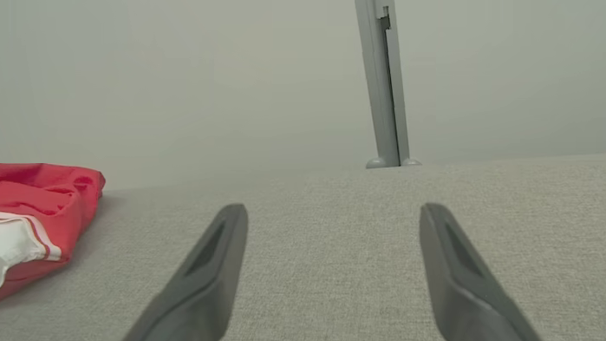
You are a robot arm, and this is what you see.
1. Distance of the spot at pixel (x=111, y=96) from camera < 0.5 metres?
no
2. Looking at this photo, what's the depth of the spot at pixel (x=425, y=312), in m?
approximately 0.249 metres
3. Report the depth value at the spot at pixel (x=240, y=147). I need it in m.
approximately 0.859 metres
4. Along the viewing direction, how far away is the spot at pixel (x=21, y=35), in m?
approximately 0.884 metres
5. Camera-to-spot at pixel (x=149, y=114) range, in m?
approximately 0.884 metres
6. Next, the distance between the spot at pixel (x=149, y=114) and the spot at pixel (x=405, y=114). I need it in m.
approximately 0.512 metres
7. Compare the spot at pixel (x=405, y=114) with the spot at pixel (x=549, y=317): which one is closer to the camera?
the spot at pixel (x=549, y=317)
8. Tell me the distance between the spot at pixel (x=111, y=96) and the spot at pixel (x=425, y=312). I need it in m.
approximately 0.825 metres
